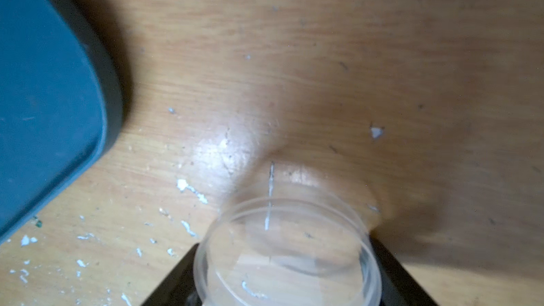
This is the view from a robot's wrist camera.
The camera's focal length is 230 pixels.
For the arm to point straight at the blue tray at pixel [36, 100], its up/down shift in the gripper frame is 50 mm up.
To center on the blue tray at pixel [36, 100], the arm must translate left.
